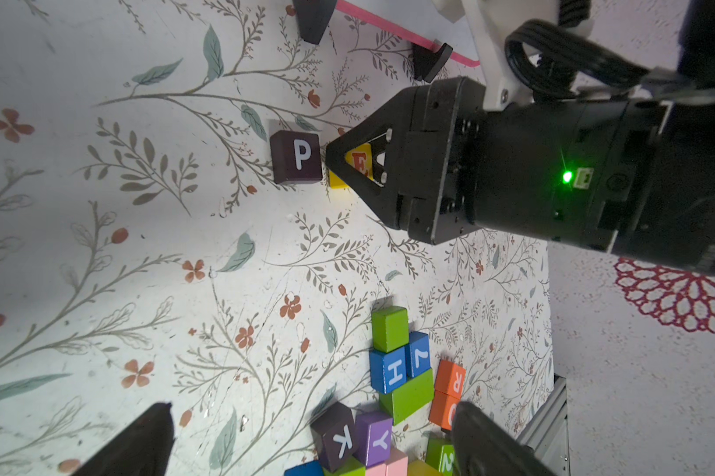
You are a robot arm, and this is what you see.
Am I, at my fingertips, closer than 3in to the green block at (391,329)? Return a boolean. False
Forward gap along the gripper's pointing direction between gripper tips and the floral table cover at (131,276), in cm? Along the tool axis, the floral table cover at (131,276) sits beyond the tool tip by 6.6cm.
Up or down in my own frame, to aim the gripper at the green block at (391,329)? For pointing at the green block at (391,329), the required vertical shift in gripper coordinates is down.
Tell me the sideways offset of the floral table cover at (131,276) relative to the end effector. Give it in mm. The sideways correction needed to align the end effector with the floral table cover at (131,276) is 99mm to the left.
